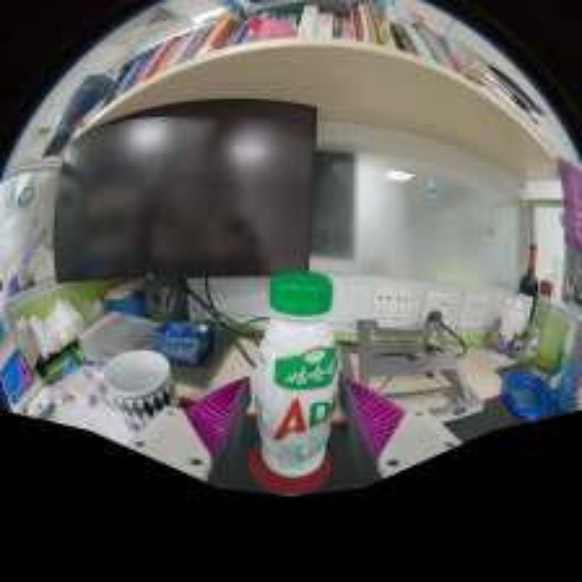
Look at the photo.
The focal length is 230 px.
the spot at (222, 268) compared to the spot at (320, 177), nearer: the spot at (222, 268)
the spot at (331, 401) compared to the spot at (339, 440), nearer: the spot at (331, 401)
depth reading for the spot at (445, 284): 42.8 cm
